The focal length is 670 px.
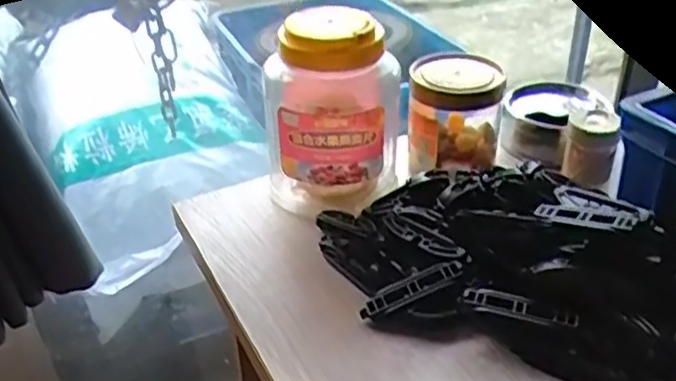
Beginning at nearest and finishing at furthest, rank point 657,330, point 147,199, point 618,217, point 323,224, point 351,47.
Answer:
point 657,330 < point 618,217 < point 351,47 < point 323,224 < point 147,199

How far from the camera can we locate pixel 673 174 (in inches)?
18.73

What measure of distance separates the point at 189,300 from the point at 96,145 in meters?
0.318

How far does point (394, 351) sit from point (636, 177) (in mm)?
227

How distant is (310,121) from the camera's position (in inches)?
21.58

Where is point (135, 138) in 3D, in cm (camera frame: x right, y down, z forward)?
(-35.8, -9.3, 118.7)

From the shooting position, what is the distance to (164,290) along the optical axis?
3.637 feet

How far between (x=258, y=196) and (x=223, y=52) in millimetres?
1036

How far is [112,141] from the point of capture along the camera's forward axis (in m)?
1.201

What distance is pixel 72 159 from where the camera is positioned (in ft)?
3.873

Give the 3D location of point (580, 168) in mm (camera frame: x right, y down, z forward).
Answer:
(221, -20, 612)

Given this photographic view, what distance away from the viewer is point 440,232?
531 mm

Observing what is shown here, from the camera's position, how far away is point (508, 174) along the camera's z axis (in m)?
0.562

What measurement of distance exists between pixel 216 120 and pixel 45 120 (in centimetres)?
44.7

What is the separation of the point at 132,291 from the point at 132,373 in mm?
206

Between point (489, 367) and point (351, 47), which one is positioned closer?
point (489, 367)

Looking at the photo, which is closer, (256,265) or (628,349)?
(628,349)

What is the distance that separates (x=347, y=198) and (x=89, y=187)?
60.4 centimetres

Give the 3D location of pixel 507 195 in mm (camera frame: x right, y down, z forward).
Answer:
(135, 4, 538)

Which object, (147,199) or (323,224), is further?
(147,199)

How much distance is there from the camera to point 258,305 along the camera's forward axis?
521 millimetres

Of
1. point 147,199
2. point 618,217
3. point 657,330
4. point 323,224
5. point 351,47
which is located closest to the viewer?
point 657,330

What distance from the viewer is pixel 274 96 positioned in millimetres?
595
